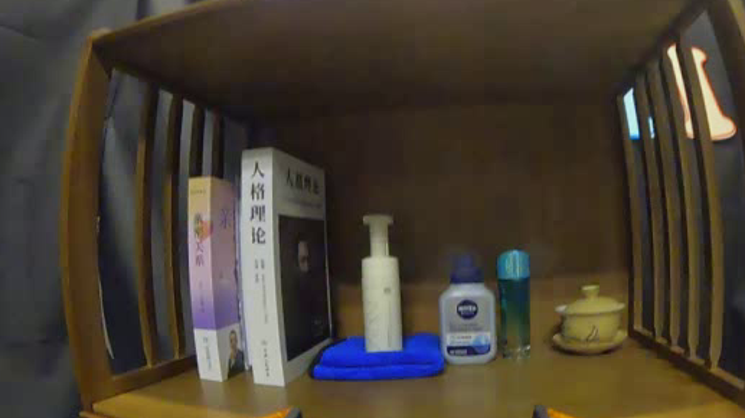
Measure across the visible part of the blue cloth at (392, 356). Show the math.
True span ≈ 12.7 cm
Opposite edges: (319, 360), (442, 354)
Span in pixels = √((442 - 319)² + (360 - 354)²) = 123 px
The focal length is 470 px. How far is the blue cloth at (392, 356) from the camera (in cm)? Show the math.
Distance from the camera = focal length × true span / span in pixels = 470 × 12.7 / 123 = 48.5 cm
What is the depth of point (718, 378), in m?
0.320
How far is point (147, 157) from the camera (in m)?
0.427
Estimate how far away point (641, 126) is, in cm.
50.4
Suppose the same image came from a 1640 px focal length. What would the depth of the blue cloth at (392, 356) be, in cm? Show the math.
Distance from the camera = focal length × true span / span in pixels = 1640 × 12.7 / 123 = 169.3 cm
